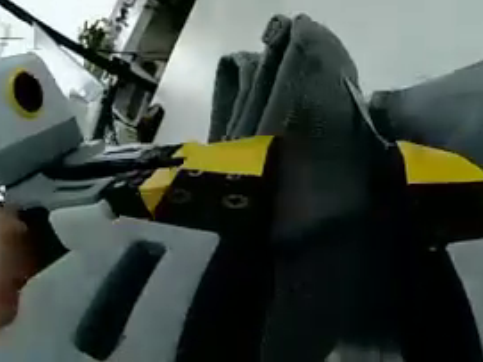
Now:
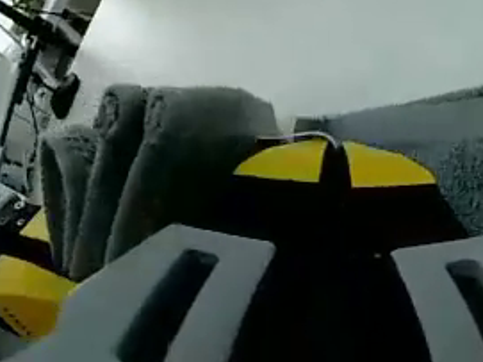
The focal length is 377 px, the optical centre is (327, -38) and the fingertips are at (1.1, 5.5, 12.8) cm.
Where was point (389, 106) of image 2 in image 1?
[441, 76]
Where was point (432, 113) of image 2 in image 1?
[471, 74]
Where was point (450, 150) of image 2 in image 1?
out of view
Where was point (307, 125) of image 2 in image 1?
[381, 96]
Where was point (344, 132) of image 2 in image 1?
[408, 102]
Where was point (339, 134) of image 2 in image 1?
[404, 105]
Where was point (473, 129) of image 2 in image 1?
out of view
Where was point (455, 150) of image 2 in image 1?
out of view
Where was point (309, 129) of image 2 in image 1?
[382, 100]
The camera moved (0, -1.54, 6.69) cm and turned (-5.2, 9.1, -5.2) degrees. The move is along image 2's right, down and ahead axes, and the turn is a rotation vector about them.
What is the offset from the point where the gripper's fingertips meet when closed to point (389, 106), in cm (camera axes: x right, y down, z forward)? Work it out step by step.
Match in image 1: (441, 76)
Lens distortion: large, but it has little effect on this depth
Without the rotation = (441, 76) rotated by (5.2, -9.1, 5.2) degrees = (368, 43)
Shift in y = 43 - 106 = -63 px
Pixels from centre = 43 - (-38) = 81 px
Depth = (focal length * move down - pixels from centre * move ahead) / shift = (377 * (-1.54) - 81 * 6.69) / (-63) = (-580.58 - 541.89) / (-63) = -1122.47 / (-63) = 17.8 cm
Right of the camera ~ 3.1 cm
Down from the camera ~ 7.2 cm
Offset = (right, down, depth) - fingertips = (3.1, 7.2, 17.8) - (1.1, 5.5, 12.8) = (2.0, 1.7, 5.0) cm
Between the fingers? no
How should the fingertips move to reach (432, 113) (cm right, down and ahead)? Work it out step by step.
Match in image 1: (471, 74)
Lens distortion: large, but it has little effect on this depth
Without the rotation = (471, 74) rotated by (5.2, -9.1, 5.2) degrees = (395, 43)
Shift in y = 43 - 113 = -70 px
Pixels from centre = 43 - (-38) = 81 px
Depth = (focal length * move down - pixels from centre * move ahead) / shift = (377 * (-1.54) - 81 * 6.69) / (-70) = (-580.58 - 541.89) / (-70) = -1122.47 / (-70) = 16.0 cm
Right of the camera ~ 4.8 cm
Down from the camera ~ 7.0 cm
Offset = (right, down, depth) - fingertips = (4.8, 7.0, 16.0) - (1.1, 5.5, 12.8) = (3.7, 1.5, 3.2) cm
Between the fingers? no
